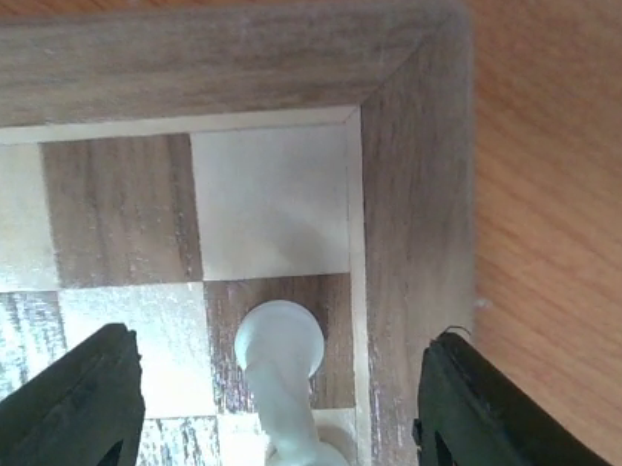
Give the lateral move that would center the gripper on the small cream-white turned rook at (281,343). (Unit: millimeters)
Left: 1 millimeter.
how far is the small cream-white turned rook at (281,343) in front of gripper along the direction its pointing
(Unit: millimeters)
12 millimeters.
